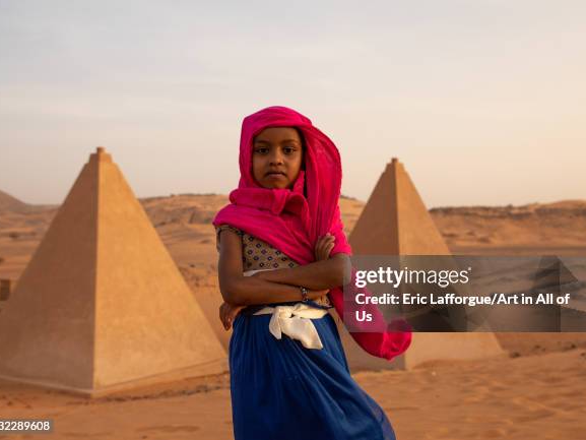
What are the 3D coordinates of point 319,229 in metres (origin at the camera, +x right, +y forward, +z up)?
(0.08, 2.01, -0.03)

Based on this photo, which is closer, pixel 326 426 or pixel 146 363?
pixel 326 426

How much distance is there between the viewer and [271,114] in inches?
78.9

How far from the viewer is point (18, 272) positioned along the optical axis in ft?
86.2

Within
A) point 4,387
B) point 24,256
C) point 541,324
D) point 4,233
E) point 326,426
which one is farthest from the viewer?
point 4,233

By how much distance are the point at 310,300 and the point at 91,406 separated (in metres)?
5.29

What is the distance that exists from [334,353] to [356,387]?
12 cm

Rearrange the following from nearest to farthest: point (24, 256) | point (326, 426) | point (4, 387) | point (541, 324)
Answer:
point (326, 426), point (541, 324), point (4, 387), point (24, 256)

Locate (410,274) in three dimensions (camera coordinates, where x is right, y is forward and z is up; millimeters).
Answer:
(462, 2516, -215)

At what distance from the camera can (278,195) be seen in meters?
1.95

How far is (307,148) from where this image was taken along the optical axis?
81.1 inches

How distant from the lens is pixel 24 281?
806cm

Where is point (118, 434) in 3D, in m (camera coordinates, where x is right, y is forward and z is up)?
(-1.41, 5.15, -1.73)

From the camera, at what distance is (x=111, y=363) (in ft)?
24.9

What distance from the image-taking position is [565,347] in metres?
11.5

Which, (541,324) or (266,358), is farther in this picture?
(541,324)

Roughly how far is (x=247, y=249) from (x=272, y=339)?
0.30 m

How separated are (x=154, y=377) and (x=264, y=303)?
251 inches

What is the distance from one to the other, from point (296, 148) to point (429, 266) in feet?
7.15

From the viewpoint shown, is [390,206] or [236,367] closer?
[236,367]

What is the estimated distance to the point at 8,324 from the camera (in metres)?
8.12

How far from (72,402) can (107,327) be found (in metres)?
0.92

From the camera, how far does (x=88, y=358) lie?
7.50 m
